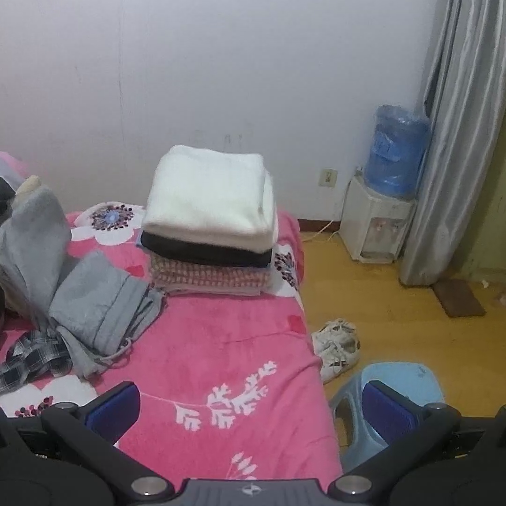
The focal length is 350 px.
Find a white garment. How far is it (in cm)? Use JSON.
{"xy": [206, 196], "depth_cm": 58.9}
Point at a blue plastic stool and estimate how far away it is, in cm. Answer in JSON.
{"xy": [412, 380], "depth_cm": 85.8}
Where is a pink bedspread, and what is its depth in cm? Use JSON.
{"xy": [225, 372], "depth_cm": 56.2}
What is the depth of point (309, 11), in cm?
103.9
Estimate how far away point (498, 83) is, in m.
0.840
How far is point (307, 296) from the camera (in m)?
1.487
